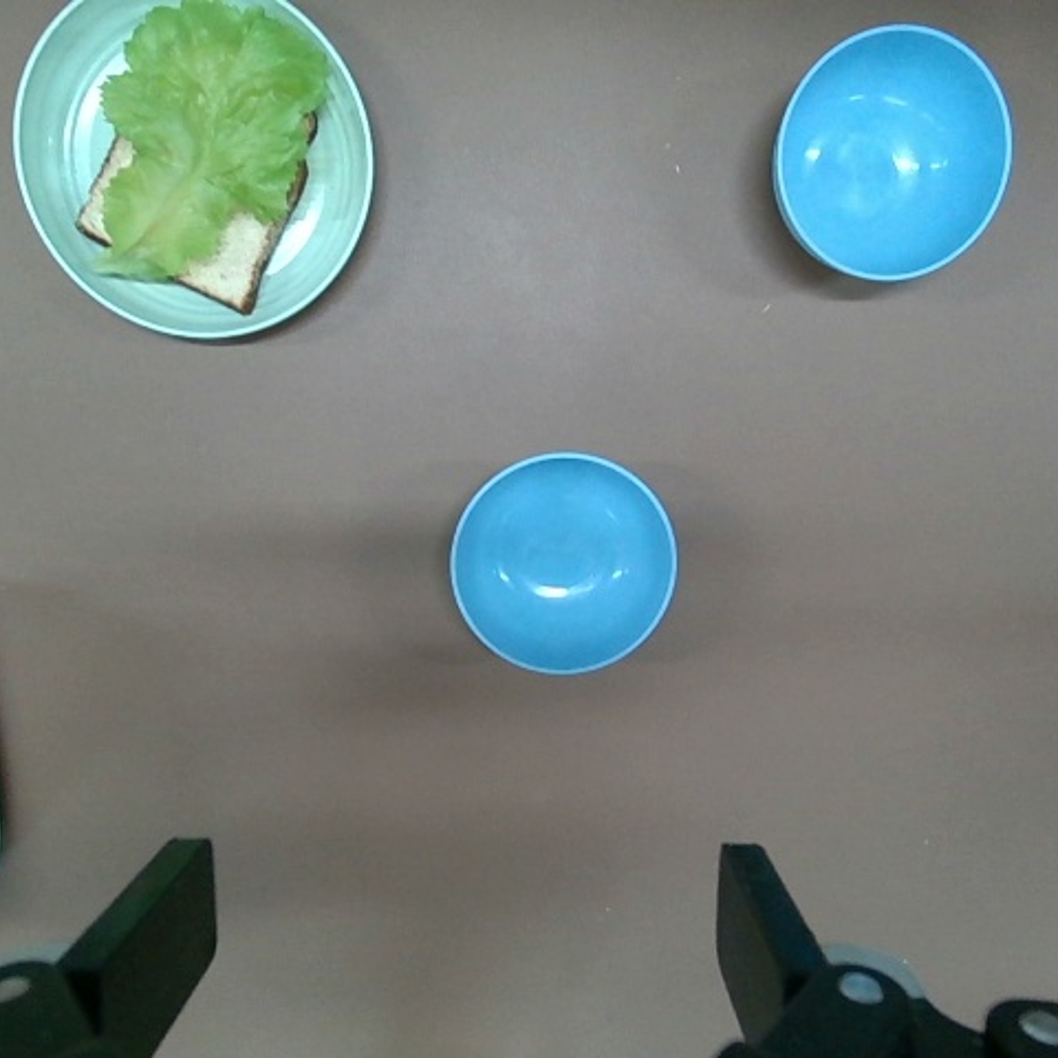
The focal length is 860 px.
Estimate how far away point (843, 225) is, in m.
0.516
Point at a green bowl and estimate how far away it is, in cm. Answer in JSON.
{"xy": [65, 133], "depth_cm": 48.2}
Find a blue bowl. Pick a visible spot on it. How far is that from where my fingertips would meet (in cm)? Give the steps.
Where the fingertips would meet: pixel (471, 861), depth ≈ 16.4 cm
Blue bowl: pixel (893, 155), depth ≈ 51.1 cm
Ahead = object depth - fingertip depth = 51.1 - 16.4 = 34.7 cm
Right of the fingertips ≈ 23.3 cm
Down from the fingertips ≈ -29.3 cm
Total distance = √(ahead² + right² + down²) = √(34.7² + 23.3² + (-29.3)²) = 51.0 cm
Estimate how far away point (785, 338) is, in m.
0.535
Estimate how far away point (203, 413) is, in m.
0.527
